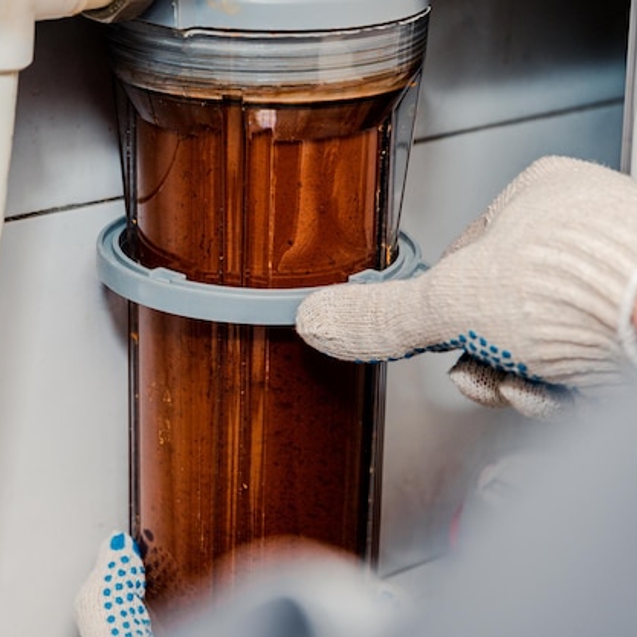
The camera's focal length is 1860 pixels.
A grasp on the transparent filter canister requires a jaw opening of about 9.8 centimetres.
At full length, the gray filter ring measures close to 11.9 centimetres.
